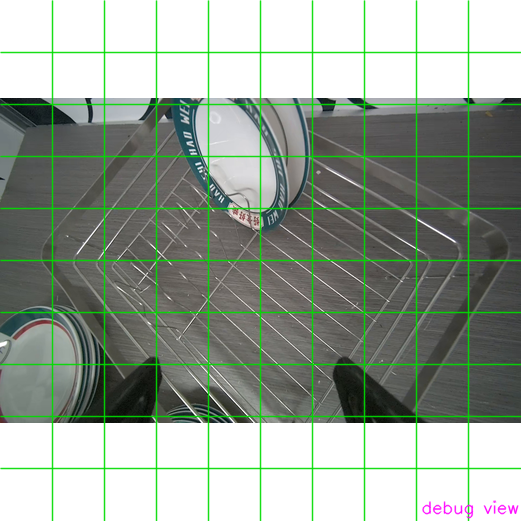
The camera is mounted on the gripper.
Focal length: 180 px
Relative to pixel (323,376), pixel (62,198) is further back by 146 millimetres.
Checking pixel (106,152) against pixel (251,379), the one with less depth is pixel (251,379).
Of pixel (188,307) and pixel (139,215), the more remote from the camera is pixel (139,215).
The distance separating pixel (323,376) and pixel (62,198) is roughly 602 millimetres.
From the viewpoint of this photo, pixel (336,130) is 322 millimetres away.
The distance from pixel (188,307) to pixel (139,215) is 199 millimetres.
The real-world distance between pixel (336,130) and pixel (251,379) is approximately 412 millimetres.
